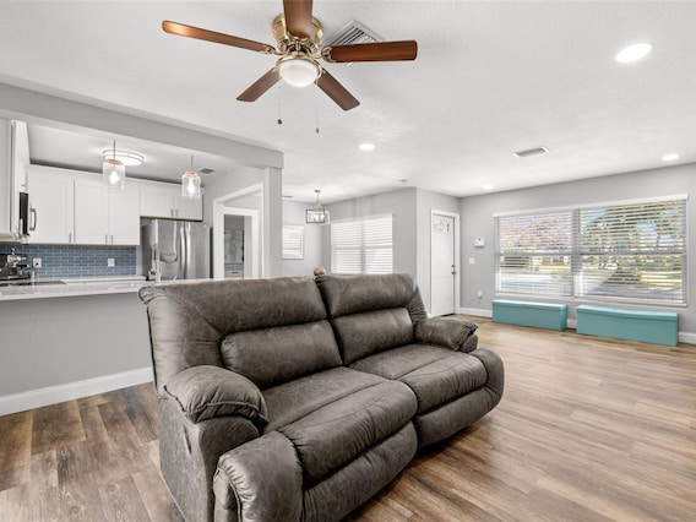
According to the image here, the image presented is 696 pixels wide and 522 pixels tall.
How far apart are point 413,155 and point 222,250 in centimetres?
357

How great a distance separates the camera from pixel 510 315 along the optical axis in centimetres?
591

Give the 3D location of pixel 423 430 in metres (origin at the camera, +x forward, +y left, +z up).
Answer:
(1.93, -0.44, -0.97)

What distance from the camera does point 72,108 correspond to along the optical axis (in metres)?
2.90

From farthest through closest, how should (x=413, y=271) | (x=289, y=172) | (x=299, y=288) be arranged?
1. (x=413, y=271)
2. (x=289, y=172)
3. (x=299, y=288)

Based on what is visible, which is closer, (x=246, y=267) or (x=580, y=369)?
(x=580, y=369)

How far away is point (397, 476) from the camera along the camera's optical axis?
1.86m

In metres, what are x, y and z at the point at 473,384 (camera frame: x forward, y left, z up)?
(2.23, -0.84, -0.82)

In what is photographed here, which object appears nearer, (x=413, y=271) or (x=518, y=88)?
(x=518, y=88)

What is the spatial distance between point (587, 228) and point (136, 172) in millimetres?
7157

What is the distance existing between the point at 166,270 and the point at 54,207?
1.55 metres

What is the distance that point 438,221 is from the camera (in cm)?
672

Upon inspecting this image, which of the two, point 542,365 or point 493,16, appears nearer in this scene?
point 493,16

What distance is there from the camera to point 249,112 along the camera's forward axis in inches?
121

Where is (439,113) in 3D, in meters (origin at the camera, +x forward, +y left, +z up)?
(3.06, -0.84, 1.34)

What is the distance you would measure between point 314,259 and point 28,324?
5650mm

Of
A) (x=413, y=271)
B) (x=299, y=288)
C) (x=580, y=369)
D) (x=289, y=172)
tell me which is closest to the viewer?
(x=299, y=288)

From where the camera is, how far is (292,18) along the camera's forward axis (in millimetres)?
1520

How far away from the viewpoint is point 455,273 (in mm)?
7087

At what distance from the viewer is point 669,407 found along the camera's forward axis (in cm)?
260

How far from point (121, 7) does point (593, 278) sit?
6496 millimetres

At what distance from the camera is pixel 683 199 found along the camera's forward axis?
4.50 metres

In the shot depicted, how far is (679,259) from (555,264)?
159 cm
